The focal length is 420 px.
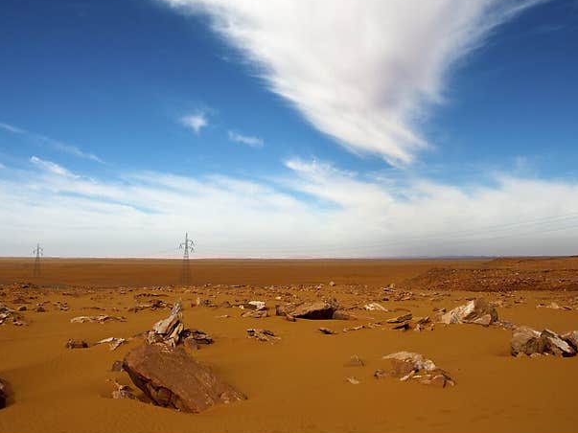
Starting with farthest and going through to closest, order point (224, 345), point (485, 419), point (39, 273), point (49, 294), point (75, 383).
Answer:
point (39, 273) > point (49, 294) > point (224, 345) > point (75, 383) > point (485, 419)

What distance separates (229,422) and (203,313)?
12.7 meters

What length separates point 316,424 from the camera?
6456 millimetres

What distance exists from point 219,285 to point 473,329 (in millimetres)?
27085

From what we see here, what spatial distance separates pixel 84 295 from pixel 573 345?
2688cm

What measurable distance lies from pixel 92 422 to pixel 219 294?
21713 mm

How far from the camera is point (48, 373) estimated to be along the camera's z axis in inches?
359

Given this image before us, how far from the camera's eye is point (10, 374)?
8809 millimetres

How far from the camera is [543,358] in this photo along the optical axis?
9.94 metres

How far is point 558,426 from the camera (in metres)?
6.30

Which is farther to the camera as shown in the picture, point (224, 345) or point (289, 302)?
point (289, 302)

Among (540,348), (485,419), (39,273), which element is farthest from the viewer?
(39,273)

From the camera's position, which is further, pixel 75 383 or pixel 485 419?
pixel 75 383

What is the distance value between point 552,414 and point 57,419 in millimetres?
7552

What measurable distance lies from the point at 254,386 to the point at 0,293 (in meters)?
25.5

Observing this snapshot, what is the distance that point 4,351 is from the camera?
36.5 ft

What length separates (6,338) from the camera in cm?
1279

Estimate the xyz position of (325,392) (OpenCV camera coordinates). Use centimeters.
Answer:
(65, 327, 804)

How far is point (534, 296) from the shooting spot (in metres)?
26.3

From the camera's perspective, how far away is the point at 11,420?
628 centimetres

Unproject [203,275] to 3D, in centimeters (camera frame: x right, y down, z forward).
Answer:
(-1638, 1124, 7945)

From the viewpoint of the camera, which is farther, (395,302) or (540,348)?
(395,302)

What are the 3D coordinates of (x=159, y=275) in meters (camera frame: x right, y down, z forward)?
(-23.06, 10.49, 73.64)
